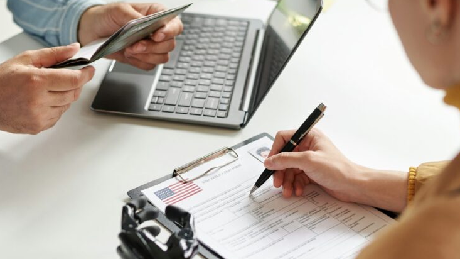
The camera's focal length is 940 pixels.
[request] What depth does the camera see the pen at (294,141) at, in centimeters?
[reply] It's about 121.4 cm away.
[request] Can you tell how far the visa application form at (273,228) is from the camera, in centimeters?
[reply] Looks like 114.0 cm.
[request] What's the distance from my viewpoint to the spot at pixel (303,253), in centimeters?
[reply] Roughly 110.6 cm.
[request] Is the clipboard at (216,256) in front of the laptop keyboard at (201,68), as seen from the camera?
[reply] Yep
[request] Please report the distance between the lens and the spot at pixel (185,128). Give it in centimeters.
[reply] The camera is 132.3 cm from the spot at pixel (185,128).
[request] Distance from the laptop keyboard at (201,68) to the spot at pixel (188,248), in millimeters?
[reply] Estimated: 465 mm.
